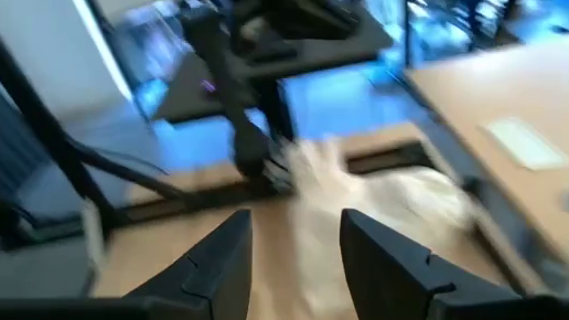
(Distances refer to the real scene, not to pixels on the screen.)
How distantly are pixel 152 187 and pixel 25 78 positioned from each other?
0.311m

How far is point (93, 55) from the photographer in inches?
115.49

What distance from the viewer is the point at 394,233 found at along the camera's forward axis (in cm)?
8.7

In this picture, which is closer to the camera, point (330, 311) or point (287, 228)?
point (330, 311)

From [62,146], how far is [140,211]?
23.6 cm

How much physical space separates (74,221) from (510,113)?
1104 millimetres

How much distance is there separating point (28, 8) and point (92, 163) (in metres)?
2.704

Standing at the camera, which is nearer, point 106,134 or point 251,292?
point 251,292

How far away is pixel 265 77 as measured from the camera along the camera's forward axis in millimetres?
1024

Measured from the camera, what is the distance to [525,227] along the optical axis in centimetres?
65.1

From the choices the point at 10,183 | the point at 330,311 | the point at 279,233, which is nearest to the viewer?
the point at 330,311

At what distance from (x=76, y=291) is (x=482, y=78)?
117.3 centimetres

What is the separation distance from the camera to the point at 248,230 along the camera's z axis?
0.302 feet

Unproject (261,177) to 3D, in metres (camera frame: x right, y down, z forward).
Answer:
(-0.053, 0.039, 0.820)

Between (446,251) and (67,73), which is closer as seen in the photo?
(446,251)

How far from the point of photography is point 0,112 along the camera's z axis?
2569 millimetres

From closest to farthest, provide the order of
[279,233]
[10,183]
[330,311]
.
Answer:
[330,311]
[279,233]
[10,183]

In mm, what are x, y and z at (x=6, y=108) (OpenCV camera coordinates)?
(-2142, -394, 2619)

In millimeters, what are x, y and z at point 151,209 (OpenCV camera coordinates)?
(-318, 117, 835)

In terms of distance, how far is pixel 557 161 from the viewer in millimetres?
746

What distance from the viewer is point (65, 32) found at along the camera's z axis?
9.106ft

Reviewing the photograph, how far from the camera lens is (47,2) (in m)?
2.629

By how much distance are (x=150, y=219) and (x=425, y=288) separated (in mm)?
838
